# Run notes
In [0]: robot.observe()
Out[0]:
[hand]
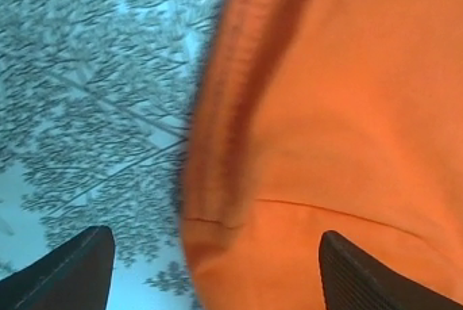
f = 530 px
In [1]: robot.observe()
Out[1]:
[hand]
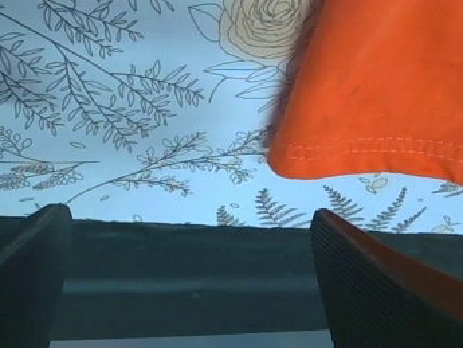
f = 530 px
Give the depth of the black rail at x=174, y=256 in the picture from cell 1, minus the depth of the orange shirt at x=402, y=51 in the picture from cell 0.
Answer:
7.8 centimeters
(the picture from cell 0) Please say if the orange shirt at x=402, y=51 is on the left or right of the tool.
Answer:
Right
